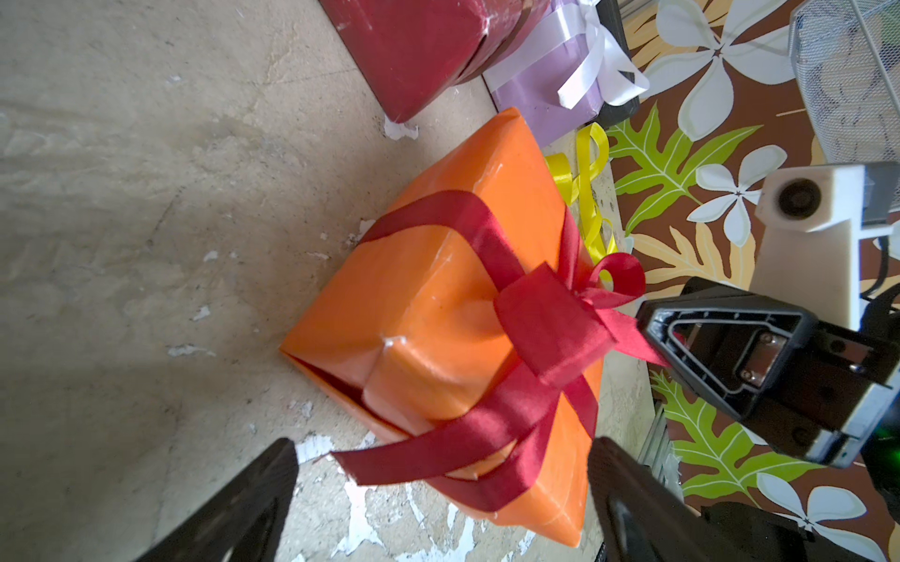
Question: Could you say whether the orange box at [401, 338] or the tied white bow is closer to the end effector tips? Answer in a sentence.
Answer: That would be the orange box.

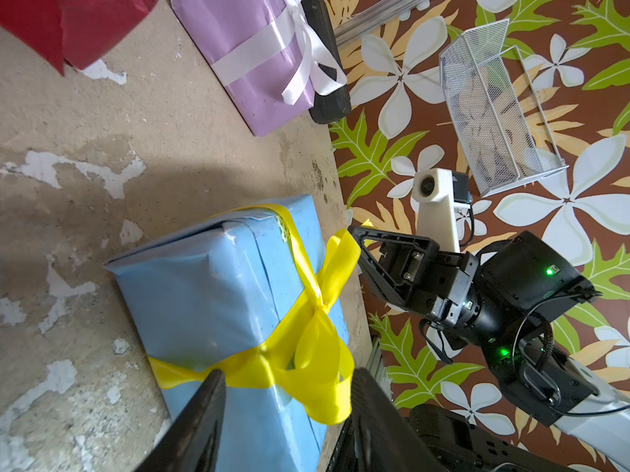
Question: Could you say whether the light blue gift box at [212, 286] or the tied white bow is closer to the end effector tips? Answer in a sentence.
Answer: That would be the light blue gift box.

